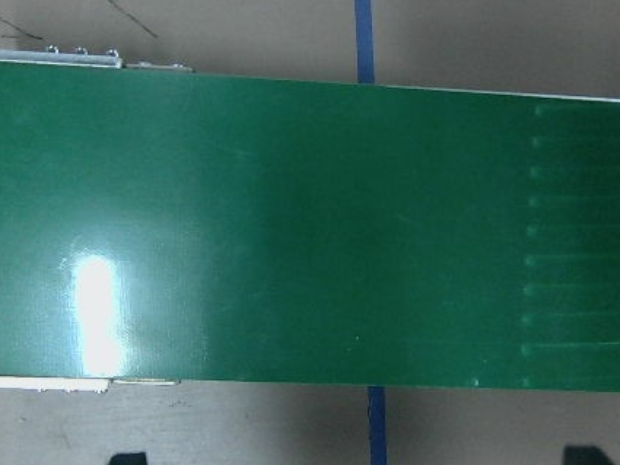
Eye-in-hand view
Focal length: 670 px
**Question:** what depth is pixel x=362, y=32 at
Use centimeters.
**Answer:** 40.0cm

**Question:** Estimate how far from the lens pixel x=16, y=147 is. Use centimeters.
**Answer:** 32.3cm

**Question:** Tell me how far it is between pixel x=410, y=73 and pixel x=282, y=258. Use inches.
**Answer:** 5.8in

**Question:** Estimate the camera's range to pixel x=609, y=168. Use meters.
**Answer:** 0.349m

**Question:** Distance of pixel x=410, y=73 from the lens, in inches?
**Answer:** 15.9in

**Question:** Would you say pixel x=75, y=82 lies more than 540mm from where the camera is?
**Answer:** nope

